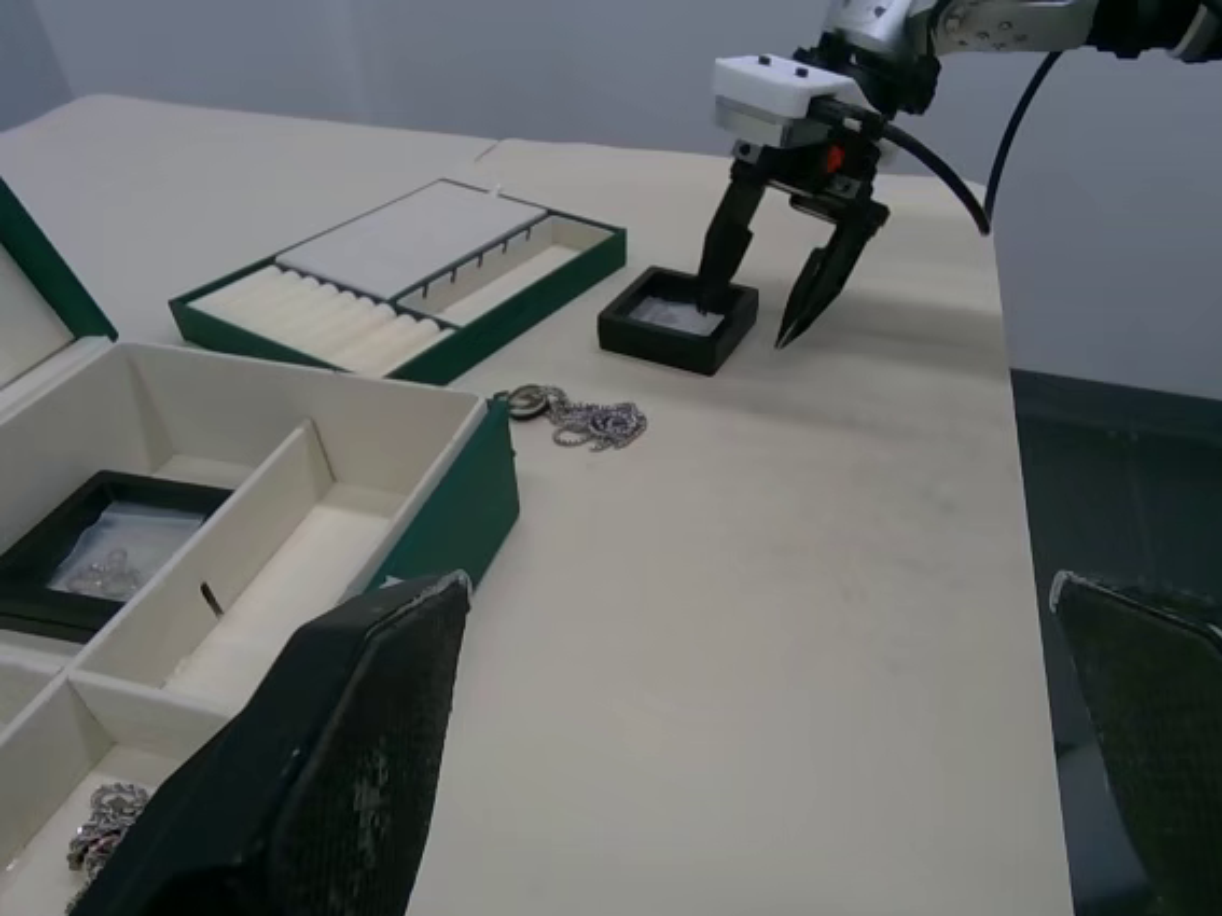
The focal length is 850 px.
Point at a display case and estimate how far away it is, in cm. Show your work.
Pixel: (677, 320)
Endpoints: (611, 305), (745, 335)
Size in pixels = √((745 - 611)² + (335 - 305)²) = 137 px
Physical size ≈ 7.4 cm
Depth = focal length · physical size / size in pixels = 850 · 7.4 / 137 = 45.9 cm
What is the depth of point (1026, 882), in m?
0.25
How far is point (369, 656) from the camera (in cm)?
7.3
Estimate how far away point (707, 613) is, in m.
0.32
